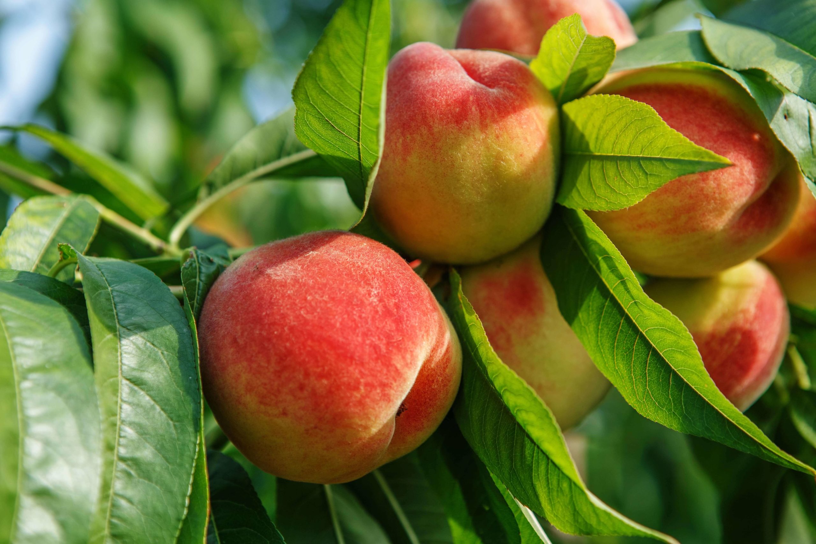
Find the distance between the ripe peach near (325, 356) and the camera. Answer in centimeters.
25.4 cm

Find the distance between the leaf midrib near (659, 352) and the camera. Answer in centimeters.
28.3 cm

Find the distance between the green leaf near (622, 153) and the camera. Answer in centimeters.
27.9 cm

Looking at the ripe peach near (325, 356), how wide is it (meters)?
0.072 m

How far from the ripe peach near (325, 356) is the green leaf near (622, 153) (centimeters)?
10.4 cm

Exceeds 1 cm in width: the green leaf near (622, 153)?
Yep

